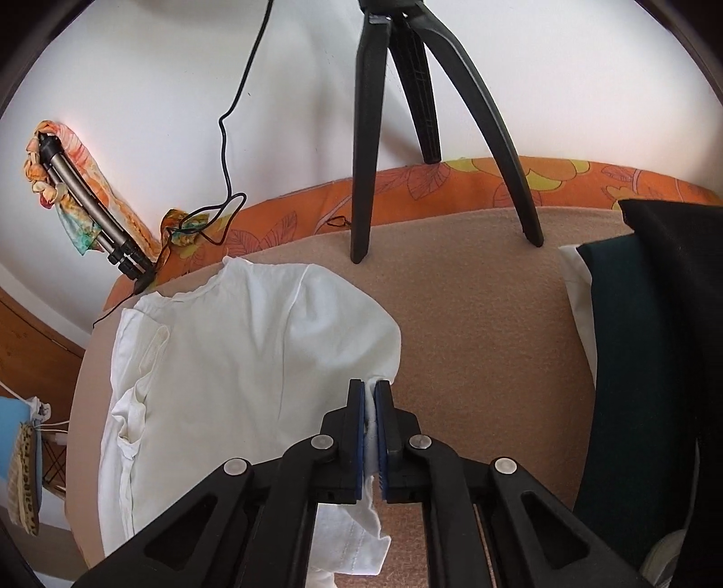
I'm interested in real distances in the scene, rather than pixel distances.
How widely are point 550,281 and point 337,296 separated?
13.6 centimetres

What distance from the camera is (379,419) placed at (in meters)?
0.090

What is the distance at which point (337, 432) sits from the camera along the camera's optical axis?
0.085m

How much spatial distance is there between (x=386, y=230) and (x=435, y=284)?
0.209 ft

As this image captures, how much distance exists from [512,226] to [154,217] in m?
0.449

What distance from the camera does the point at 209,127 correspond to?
20.5 centimetres

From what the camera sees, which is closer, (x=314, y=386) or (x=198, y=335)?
(x=314, y=386)

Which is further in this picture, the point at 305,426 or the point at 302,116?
the point at 302,116

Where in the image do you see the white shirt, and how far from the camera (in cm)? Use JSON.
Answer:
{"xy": [253, 362], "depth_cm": 17.2}

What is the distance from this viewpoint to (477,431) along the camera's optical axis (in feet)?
0.395

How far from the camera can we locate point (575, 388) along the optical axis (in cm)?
11.1

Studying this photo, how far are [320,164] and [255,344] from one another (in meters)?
0.193

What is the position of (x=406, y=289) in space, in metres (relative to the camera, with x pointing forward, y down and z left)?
(0.174, -0.016, -0.026)

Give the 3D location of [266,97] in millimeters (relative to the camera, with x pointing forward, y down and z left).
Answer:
(185, -196, 89)

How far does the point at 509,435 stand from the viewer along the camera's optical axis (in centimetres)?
11.4

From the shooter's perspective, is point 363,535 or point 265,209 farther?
point 265,209

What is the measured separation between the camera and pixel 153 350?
223 millimetres

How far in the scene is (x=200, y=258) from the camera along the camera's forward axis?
0.949ft
